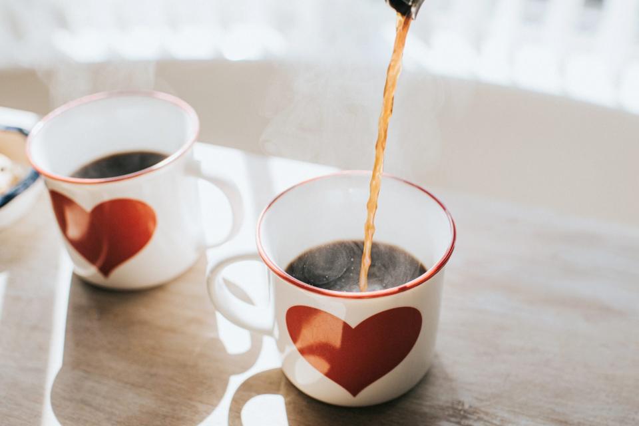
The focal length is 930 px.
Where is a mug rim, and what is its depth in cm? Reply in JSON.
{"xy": [355, 294], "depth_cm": 38.9}
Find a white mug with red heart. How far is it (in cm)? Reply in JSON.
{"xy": [341, 319], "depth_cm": 39.7}
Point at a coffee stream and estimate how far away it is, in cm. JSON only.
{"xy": [381, 145], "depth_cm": 42.8}
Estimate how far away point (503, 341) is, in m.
0.478
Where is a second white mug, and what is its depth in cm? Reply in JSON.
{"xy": [129, 203], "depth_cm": 46.7}
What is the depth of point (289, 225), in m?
0.457
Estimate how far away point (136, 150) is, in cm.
54.7
